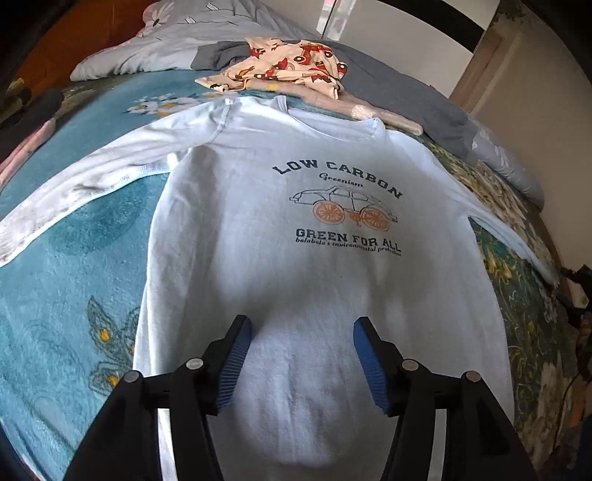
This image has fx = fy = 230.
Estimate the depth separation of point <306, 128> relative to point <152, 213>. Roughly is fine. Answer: 10 centimetres
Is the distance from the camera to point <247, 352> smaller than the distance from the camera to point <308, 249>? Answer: yes
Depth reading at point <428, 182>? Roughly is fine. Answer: 26 centimetres
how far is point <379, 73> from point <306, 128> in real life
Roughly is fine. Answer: 35 centimetres
